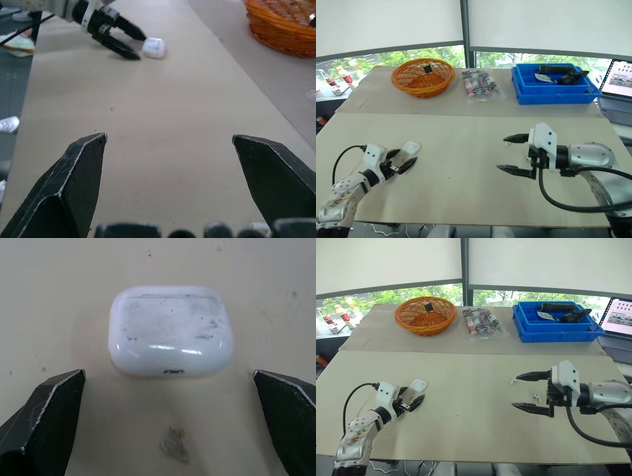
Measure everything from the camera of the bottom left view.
What's the distance from my viewpoint to the case at column 170, row 332 in cm? Digits only. 9.6
10 cm wide hole, the case at column 170, row 332 pass or not
Write 1 for yes and 0 for no. 1
